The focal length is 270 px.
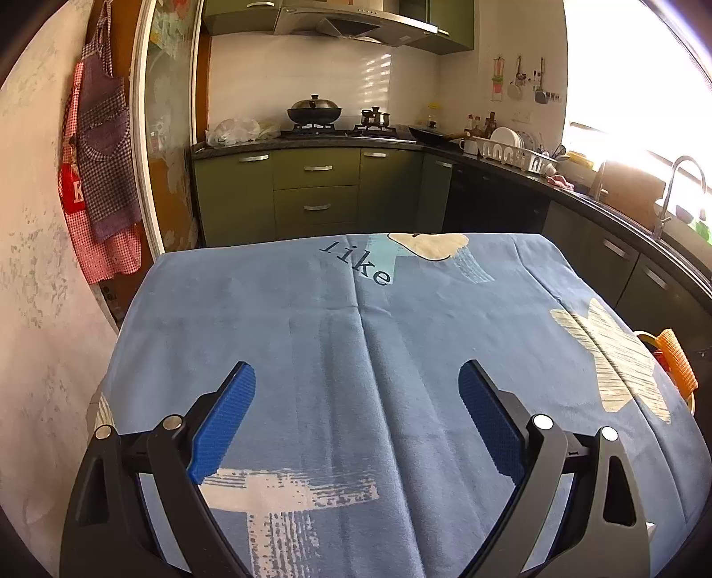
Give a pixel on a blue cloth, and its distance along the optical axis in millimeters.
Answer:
(337, 338), 224 millimeters

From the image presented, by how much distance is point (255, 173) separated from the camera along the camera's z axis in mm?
1218

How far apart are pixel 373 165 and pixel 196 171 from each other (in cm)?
93.5

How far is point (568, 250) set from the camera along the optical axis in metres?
0.744

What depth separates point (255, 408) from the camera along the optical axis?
0.165 metres

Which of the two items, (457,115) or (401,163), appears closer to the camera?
(401,163)

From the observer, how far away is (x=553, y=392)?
0.582 feet

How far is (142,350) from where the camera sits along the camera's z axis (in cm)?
18.6

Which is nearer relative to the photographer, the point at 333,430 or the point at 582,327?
the point at 333,430

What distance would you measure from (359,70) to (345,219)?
1.148 m

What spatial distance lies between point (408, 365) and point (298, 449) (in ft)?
0.341

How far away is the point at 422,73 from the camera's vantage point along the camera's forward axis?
62.01 inches

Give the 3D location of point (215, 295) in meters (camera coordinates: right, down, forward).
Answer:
(-0.135, 0.003, 0.245)

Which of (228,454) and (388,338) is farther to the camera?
(388,338)

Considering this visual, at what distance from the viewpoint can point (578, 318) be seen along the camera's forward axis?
26.0 cm

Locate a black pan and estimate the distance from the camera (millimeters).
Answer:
[315,112], 1273 millimeters

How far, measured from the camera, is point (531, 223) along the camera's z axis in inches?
34.71

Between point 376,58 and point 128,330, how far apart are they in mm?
2154

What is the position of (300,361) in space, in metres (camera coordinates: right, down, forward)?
(-0.040, 0.052, 0.201)
